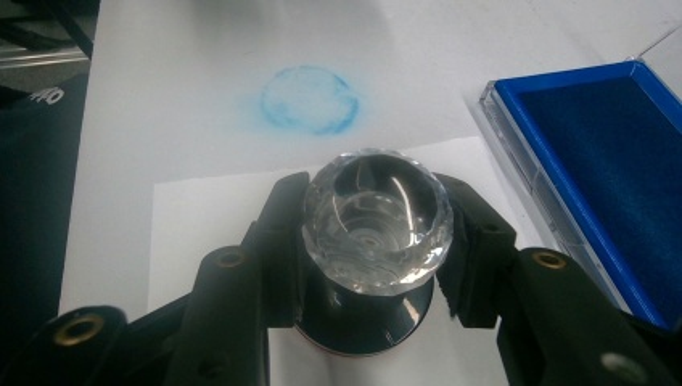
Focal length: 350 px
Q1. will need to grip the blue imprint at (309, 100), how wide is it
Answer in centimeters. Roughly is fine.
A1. 5 cm

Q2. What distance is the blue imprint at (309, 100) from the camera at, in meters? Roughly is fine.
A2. 0.17 m

